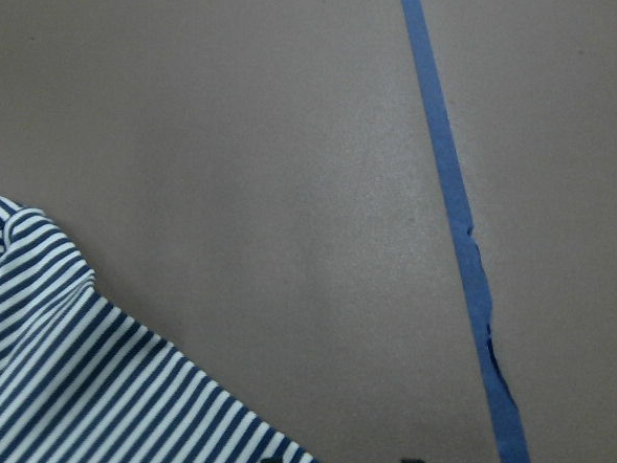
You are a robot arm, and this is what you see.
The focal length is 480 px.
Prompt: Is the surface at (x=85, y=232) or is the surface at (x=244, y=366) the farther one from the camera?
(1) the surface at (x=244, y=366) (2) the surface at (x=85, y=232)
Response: 2

